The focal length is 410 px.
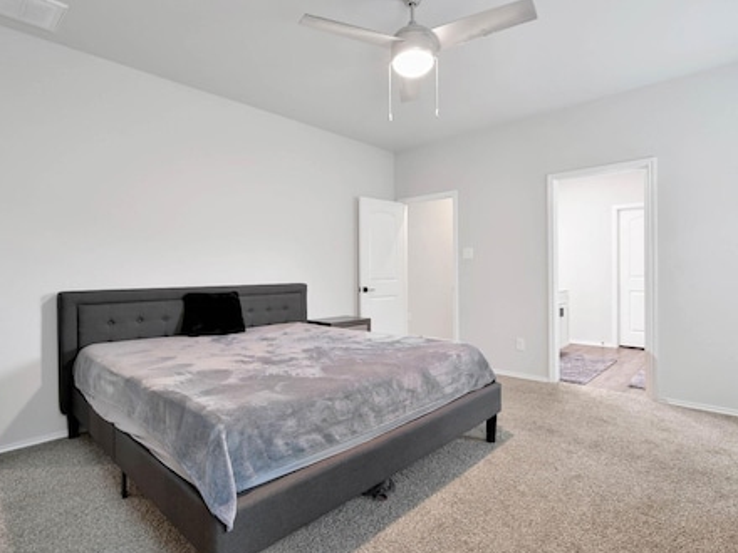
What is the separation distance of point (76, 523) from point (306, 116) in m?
3.82

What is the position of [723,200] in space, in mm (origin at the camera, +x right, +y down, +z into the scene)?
(2798, -613, 3529)

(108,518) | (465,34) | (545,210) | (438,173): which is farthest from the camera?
(438,173)

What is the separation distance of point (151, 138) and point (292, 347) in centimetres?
212

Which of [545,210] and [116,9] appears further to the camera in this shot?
[545,210]

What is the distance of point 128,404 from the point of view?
74.2 inches

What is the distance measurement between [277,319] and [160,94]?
227 centimetres

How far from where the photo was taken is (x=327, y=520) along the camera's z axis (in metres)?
1.95

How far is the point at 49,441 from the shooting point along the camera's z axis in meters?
2.68

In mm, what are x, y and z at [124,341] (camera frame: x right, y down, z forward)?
(-1850, 484, 2932)

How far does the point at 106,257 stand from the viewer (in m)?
2.98

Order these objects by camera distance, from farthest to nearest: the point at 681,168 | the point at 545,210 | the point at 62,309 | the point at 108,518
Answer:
the point at 545,210 > the point at 681,168 > the point at 62,309 > the point at 108,518

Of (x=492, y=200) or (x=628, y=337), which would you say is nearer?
(x=492, y=200)

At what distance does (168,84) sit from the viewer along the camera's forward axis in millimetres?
3306

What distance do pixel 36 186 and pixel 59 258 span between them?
51 cm

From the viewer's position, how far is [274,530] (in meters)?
1.48

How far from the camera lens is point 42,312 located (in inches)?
105

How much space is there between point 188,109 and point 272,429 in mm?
3058

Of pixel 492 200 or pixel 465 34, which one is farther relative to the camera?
pixel 492 200

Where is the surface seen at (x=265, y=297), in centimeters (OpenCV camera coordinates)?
(-105, 21, 400)

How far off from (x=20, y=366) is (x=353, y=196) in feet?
12.1

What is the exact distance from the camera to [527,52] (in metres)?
3.10

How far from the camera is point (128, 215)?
122 inches
